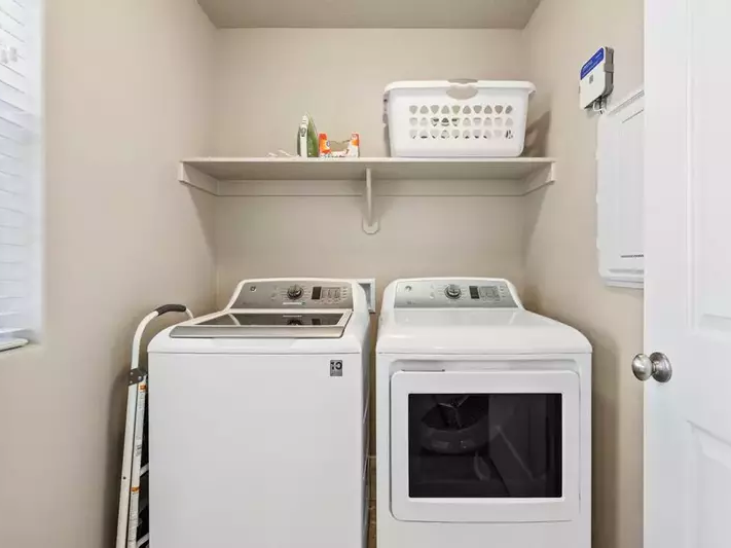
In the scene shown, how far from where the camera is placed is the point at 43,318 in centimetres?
123

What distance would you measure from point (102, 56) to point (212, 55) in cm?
99

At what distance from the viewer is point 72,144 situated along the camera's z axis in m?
1.33

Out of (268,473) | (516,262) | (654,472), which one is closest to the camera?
(654,472)

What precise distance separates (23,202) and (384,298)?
50.7 inches

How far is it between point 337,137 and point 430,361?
4.48 ft

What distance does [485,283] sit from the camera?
208cm

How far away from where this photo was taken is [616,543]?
1.44 meters

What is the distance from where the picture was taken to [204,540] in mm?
1448

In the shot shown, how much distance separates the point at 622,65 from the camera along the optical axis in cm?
137

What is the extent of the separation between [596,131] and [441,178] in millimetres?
870

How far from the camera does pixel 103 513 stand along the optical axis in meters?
1.49

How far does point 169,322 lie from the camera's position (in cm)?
191

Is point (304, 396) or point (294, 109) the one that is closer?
point (304, 396)

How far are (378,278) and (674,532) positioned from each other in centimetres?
162

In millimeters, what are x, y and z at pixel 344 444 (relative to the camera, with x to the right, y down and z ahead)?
(-60, 499, 1417)

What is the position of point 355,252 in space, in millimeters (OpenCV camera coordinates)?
(-50, -107, 2391)

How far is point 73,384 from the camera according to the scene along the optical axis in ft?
4.40

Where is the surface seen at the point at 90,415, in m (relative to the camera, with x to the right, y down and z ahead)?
(-0.79, 0.41, 1.42)

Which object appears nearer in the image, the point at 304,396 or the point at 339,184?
the point at 304,396

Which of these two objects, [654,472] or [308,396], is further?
[308,396]

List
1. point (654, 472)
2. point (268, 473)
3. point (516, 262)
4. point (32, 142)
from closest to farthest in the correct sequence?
point (654, 472) < point (32, 142) < point (268, 473) < point (516, 262)

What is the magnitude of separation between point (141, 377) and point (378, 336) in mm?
731
